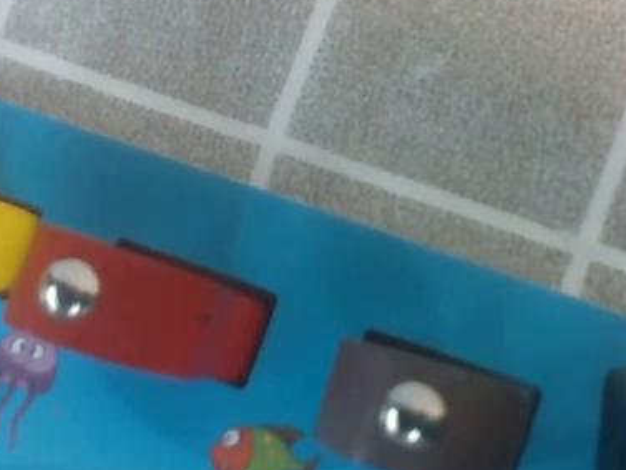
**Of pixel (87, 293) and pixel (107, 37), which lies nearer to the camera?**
The closer one is pixel (87, 293).

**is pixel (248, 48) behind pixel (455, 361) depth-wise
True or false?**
True

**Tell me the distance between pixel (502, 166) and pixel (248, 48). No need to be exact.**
~2 in

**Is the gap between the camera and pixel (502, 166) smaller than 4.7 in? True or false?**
False

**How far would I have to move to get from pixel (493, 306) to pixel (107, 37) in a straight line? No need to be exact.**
Around 3 in.

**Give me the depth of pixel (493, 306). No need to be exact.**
6 in from the camera.

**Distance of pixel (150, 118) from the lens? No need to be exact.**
Approximately 6 in.

